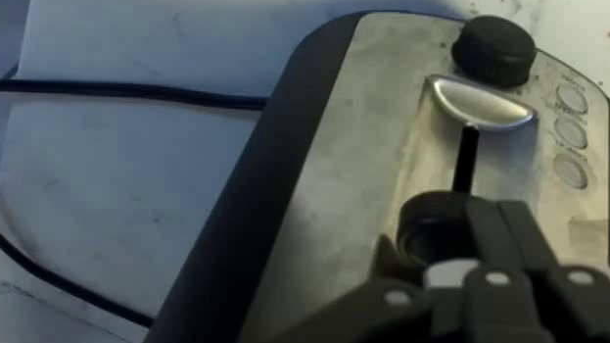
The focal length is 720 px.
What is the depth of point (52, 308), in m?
0.491
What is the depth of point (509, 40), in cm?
24.8
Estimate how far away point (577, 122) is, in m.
0.251
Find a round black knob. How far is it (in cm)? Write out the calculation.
Location: (492, 51)
Edges: (460, 34), (528, 68)
Size in pixels = sqrt((528 - 460)**2 + (68 - 34)**2) = 76 px
True size ~ 2.6 cm
Distance from the camera = focal length * true size / size in pixels = 720 * 2.6 / 76 = 24.6 cm
